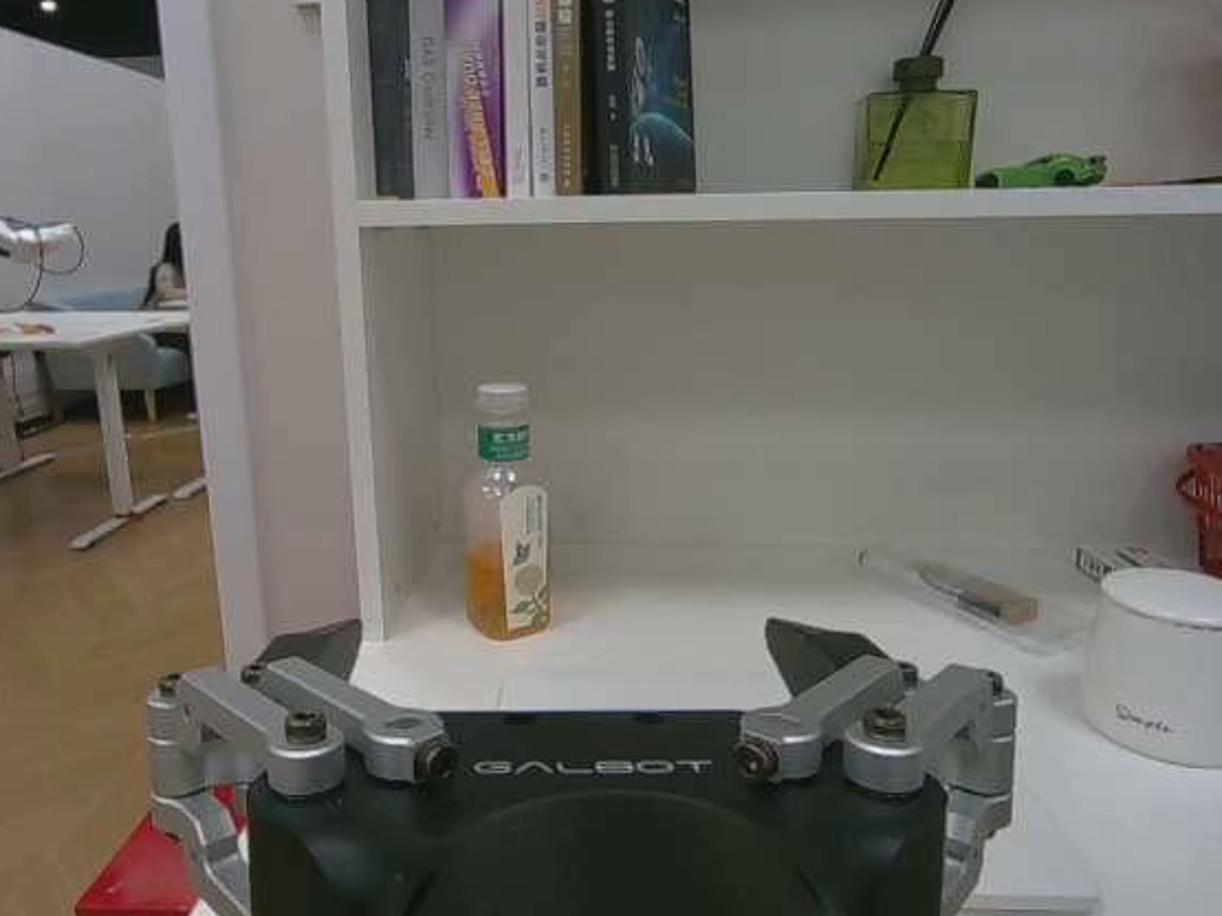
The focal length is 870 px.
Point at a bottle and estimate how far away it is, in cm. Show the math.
Position in the image: (505, 500)
Endpoints: (502, 383), (508, 639)
Apparent size = sqrt((508 - 502)**2 + (639 - 383)**2) = 256 px
Actual size ~ 20.6 cm
Distance = focal length * actual size / apparent size = 870 * 20.6 / 256 = 70.0 cm
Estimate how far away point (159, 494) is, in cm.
367.5
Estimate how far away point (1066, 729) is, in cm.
56.3
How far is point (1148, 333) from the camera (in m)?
0.806
